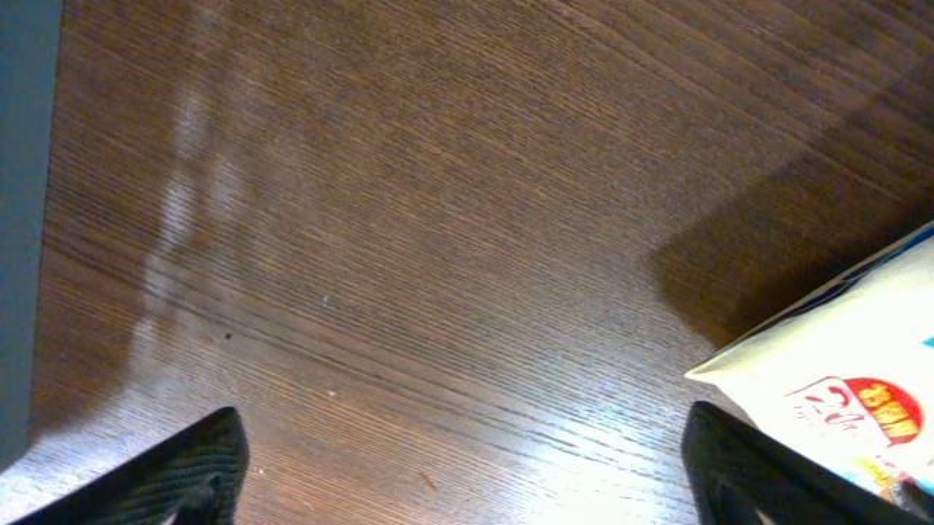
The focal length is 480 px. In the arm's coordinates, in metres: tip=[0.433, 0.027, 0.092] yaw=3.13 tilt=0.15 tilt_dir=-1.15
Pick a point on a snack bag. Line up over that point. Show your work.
Snack bag: at (825, 374)
Going straight down, the gripper lands at: (482, 267)
Offset right in the picture ≈ 0.119 m
Offset up in the picture ≈ -0.024 m
Picture right, in the arm's axes = (cos(yaw), sin(yaw)) = (cos(3.13), sin(3.13)) = (-1.000, 0.012)
Picture up, in the arm's axes = (-sin(yaw), cos(yaw)) = (-0.012, -1.000)
Move = offset right * picture right + offset up * picture up = 0.119 * (-1.000, 0.012) + (-0.024) * (-0.012, -1.000) = (-0.119, 0.025) m
New position = tip + move = (0.433, 0.027) + (-0.119, 0.025) = (0.314, 0.052) m
Length of the move = sqrt((-0.119)^2 + 0.025^2) = 0.122 m
Lined up already (within 0.02 m)? 0.122 >= 0.02, so no
